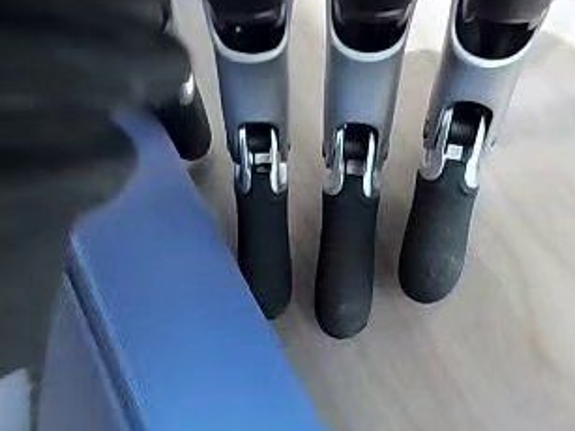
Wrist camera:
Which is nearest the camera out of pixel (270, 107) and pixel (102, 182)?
pixel (102, 182)
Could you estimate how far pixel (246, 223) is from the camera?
151 mm
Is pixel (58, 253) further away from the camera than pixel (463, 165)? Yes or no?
no
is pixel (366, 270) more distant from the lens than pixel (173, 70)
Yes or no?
yes
